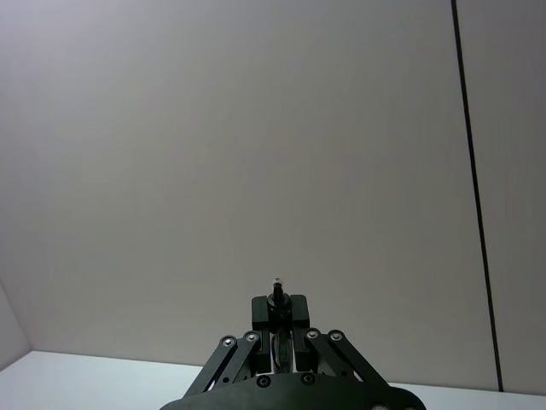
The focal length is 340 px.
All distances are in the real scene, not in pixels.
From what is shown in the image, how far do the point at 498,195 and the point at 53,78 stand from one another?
25.71 inches

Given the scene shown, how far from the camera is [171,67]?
1.500ft

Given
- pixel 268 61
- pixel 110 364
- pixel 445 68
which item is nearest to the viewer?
pixel 445 68

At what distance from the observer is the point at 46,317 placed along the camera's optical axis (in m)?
0.749

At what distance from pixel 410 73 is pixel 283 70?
144mm

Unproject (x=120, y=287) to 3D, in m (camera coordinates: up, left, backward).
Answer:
(-0.156, 0.283, -0.635)

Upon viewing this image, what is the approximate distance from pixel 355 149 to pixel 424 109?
0.279 ft

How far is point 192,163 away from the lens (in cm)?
49.6

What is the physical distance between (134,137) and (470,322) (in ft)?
1.753

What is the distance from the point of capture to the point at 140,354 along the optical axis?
0.674m

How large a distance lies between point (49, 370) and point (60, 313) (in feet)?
0.389

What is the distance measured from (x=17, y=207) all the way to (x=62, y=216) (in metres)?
0.123

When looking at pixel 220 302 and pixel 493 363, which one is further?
pixel 220 302

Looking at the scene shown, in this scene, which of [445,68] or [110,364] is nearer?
[445,68]

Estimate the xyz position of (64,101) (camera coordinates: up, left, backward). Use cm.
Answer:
(17.0, 33.6, -54.4)

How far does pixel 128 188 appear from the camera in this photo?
555 mm

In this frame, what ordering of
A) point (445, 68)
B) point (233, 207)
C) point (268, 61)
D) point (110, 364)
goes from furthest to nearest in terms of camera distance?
point (110, 364), point (233, 207), point (268, 61), point (445, 68)

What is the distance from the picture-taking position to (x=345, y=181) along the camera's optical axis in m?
0.420

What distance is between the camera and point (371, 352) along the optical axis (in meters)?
0.482

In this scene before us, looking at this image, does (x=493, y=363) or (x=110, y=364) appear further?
(x=110, y=364)

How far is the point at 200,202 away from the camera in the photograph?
512 millimetres

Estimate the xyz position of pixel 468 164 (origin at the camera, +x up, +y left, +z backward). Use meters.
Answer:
(0.045, -0.217, -0.364)

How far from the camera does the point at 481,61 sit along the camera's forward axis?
33.0cm
